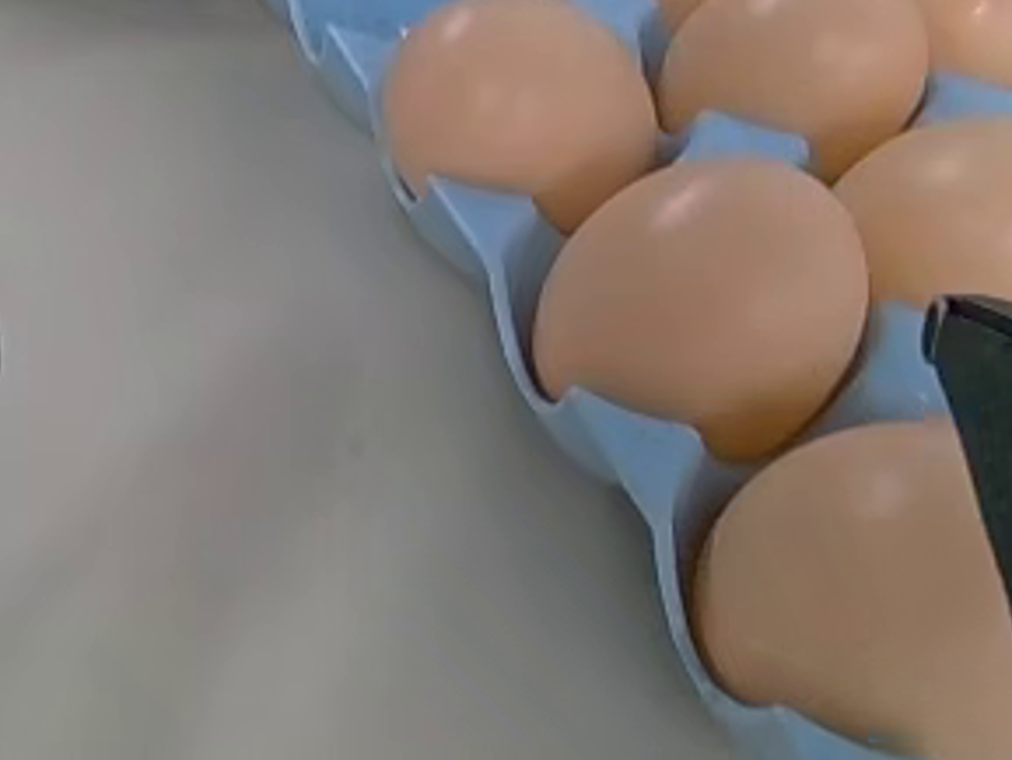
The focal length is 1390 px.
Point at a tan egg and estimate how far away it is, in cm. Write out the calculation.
Pixel: (705, 299)
Endpoints: (568, 242), (857, 350)
Size in pixels = sqrt((857 - 568)**2 + (350 - 242)**2) = 309 px
Real size ~ 4.3 cm
Distance from the camera = focal length * real size / size in pixels = 1390 * 4.3 / 309 = 19.3 cm
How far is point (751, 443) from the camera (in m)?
0.191
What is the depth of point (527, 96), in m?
0.223
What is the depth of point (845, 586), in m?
0.160
